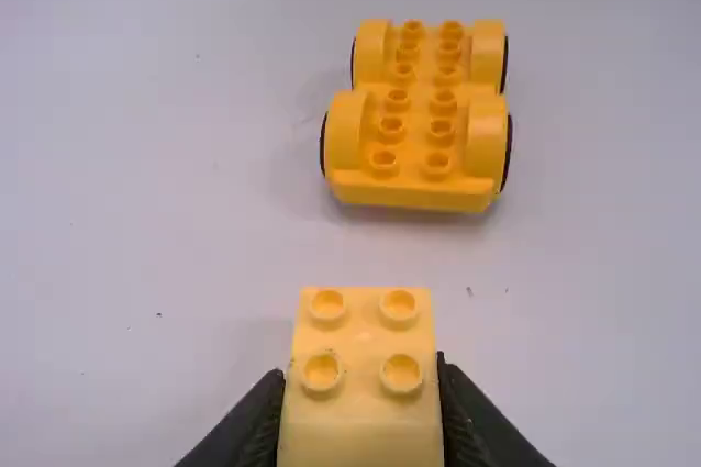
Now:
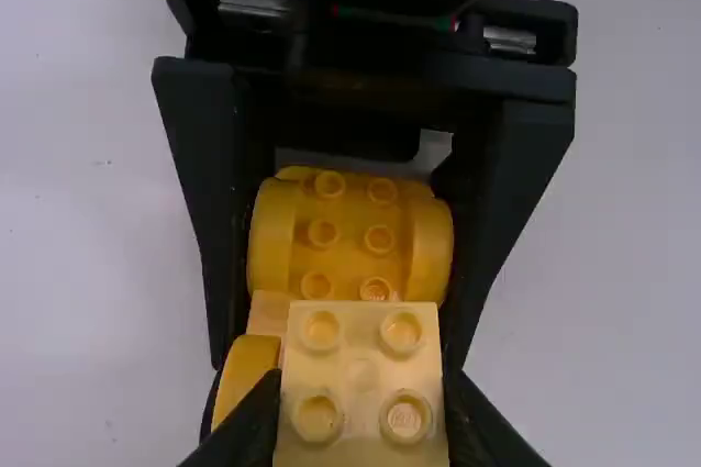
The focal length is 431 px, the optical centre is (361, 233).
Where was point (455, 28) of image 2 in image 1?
out of view
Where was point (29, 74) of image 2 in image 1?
[136, 31]
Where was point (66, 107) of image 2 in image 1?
[162, 41]
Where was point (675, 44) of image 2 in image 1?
out of view
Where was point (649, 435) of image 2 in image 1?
[625, 132]
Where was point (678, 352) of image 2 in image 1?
[641, 87]
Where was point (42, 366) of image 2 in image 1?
[164, 155]
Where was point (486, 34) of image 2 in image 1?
out of view
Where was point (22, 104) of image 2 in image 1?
[134, 45]
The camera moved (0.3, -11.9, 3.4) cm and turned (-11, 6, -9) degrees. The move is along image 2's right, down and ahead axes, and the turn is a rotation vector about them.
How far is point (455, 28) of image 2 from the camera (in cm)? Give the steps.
Same point in image 1: out of view, so can't triangulate
Estimated depth ≈ 10.1 cm
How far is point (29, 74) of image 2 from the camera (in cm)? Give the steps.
Same point in image 1: (136, 31)
Lens distortion: small
With the camera's turn undone = (136, 31) rotated by (11, -6, 9) degrees = (89, -145)
Shift in y = -145 − 74 = -219 px
Pixels from centre = -145 − 233 = -378 px
Depth = (focal length × move down − pixels from centre × move ahead) ÷ shift = (431 × (-11.9) − (-378) × 3.4) ÷ (-219) = (-5128.9 − (-1285.2)) ÷ (-219) = -3843.7 ÷ (-219) = 17.6 cm
